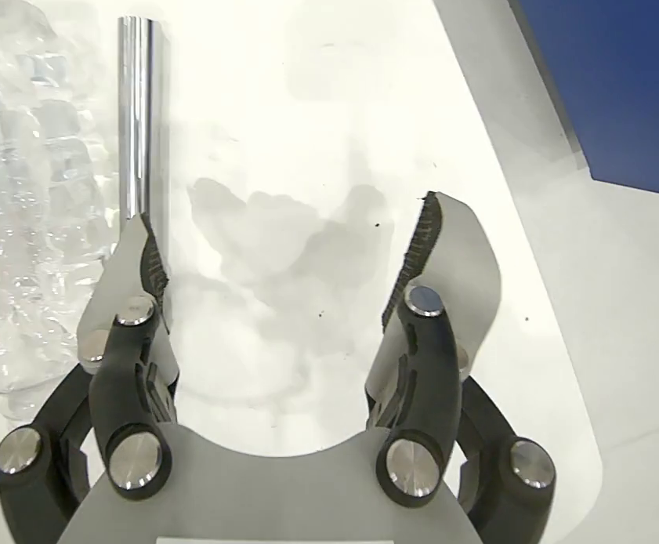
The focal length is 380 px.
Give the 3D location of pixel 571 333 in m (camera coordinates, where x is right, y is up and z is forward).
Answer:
(0.539, -0.140, 0.915)

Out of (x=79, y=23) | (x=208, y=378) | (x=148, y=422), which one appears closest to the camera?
(x=148, y=422)

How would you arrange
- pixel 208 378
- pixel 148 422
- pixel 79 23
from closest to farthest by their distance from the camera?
pixel 148 422, pixel 79 23, pixel 208 378

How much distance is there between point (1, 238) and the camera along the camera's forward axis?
4.88 inches

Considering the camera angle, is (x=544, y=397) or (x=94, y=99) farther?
(x=544, y=397)

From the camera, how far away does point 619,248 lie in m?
0.841

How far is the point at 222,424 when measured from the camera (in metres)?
0.195

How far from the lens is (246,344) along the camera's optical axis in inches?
7.08

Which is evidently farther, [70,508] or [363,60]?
[363,60]

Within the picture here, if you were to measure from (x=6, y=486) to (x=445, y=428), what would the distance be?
0.077 m

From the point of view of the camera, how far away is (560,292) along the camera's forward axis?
87.6cm

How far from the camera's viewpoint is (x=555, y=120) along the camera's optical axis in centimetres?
73.8

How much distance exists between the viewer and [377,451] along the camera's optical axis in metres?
0.067

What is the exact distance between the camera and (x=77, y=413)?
0.078 metres

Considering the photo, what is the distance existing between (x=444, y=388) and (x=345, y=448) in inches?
0.84

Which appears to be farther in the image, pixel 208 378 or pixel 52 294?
pixel 208 378

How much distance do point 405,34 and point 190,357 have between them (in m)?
0.170

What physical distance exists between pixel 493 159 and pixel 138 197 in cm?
14.6

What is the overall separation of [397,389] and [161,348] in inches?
2.08

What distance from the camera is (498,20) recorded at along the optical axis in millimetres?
668

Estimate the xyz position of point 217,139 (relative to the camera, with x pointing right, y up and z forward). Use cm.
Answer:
(-4.8, 5.4, 14.7)

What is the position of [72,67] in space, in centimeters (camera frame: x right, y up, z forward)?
(-11.0, 8.5, 13.7)
